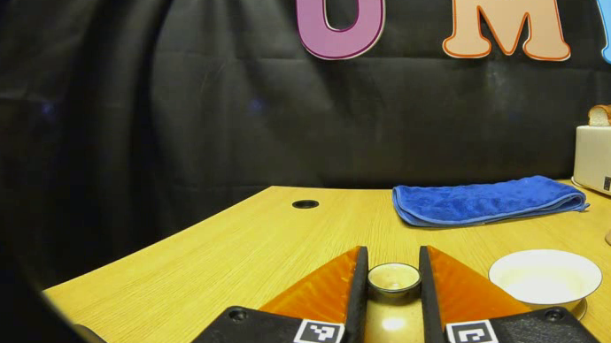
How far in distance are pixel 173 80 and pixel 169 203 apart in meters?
0.36

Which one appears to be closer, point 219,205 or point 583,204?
point 583,204

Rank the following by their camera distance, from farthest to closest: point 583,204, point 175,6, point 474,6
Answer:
point 175,6 > point 474,6 > point 583,204

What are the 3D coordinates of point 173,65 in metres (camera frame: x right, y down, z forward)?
(-0.362, -0.276, 0.631)

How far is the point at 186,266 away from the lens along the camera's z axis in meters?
0.32

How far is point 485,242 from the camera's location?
321 mm

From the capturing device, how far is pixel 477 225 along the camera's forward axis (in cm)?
37.8

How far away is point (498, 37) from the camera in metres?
0.46

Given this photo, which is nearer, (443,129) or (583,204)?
(583,204)

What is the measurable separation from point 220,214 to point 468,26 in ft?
2.27

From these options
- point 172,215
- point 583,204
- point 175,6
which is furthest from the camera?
point 172,215

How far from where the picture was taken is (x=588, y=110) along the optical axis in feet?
1.36

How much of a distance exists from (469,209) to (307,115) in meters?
0.44

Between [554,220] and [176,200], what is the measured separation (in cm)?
85.2

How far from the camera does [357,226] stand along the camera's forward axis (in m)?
0.45

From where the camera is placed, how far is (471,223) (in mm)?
383

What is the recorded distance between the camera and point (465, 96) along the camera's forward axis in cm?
53.6

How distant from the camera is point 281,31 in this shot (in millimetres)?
632

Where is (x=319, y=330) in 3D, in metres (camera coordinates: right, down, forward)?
(-0.001, 0.059, 0.080)

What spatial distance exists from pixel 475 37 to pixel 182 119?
74.8cm

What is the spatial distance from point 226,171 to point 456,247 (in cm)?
59.3

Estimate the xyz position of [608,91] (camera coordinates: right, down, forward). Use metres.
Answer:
(0.738, -0.198, 0.369)
